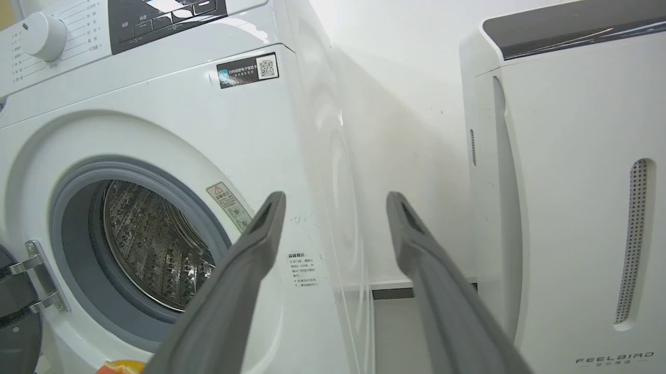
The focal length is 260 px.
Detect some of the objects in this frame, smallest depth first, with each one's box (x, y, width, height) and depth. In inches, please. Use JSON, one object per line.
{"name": "white washing machine", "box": [0, 0, 375, 374], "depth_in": 12.7}
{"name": "white air purifier", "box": [460, 0, 206, 374], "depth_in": 14.4}

